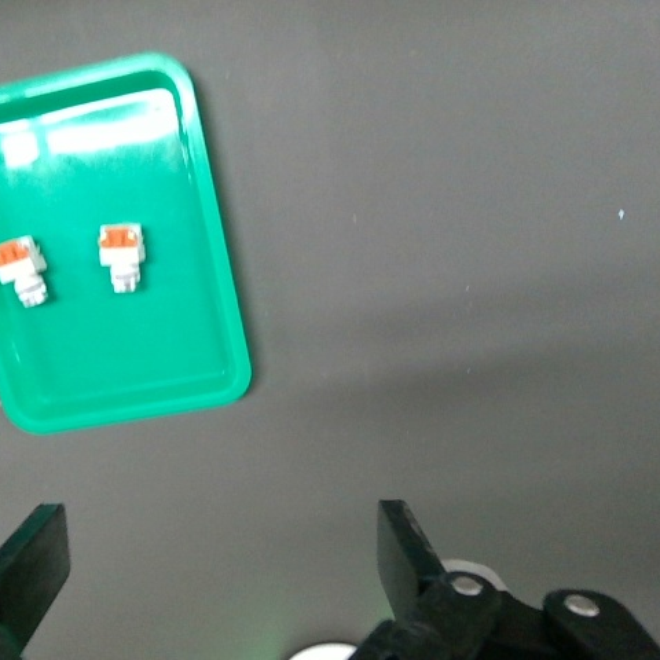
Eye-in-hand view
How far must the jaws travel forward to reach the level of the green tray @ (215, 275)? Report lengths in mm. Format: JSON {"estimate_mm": 353}
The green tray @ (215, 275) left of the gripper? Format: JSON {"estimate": true}
